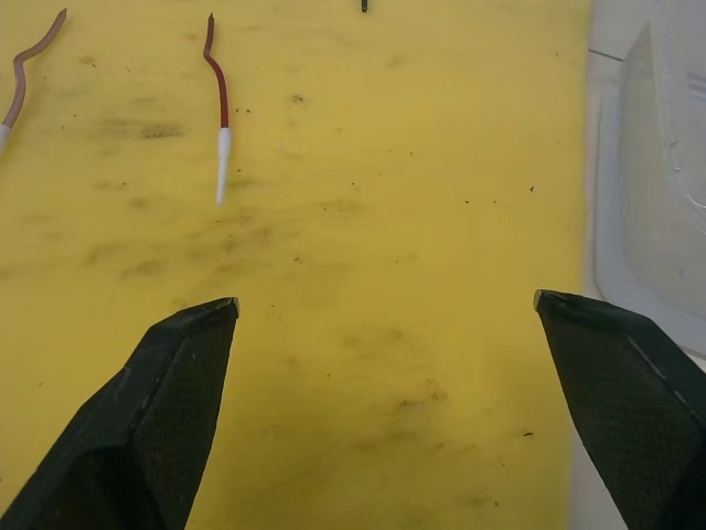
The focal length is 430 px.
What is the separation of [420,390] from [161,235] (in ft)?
0.336

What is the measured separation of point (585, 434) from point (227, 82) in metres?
0.200

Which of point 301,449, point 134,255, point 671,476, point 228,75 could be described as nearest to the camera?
point 671,476

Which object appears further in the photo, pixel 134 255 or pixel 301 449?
pixel 134 255

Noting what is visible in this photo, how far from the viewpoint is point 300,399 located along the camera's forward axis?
12.4 cm

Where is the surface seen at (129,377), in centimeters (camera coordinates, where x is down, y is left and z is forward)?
(1.7, 3.4, 6.5)

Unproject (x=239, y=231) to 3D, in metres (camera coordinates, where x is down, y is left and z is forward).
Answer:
(-0.012, 0.041, 0.157)

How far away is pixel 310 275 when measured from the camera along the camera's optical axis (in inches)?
5.90

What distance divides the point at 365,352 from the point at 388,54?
0.176 m

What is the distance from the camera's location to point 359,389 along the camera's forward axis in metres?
0.129

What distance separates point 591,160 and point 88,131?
231mm

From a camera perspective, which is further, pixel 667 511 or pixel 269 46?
pixel 269 46

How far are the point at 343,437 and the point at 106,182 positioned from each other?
0.417 feet

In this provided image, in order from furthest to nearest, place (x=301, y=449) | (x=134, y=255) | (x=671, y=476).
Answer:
(x=134, y=255) → (x=301, y=449) → (x=671, y=476)

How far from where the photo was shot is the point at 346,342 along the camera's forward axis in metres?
0.137

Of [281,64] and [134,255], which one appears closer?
[134,255]

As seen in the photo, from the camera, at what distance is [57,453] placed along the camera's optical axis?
0.182 ft

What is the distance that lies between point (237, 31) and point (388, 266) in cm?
16.4

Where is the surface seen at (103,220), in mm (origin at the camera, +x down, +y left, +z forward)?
(-15, 89, 152)

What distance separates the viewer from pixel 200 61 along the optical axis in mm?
211

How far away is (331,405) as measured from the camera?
125 millimetres

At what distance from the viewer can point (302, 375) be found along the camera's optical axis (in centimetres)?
12.9

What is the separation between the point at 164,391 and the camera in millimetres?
65
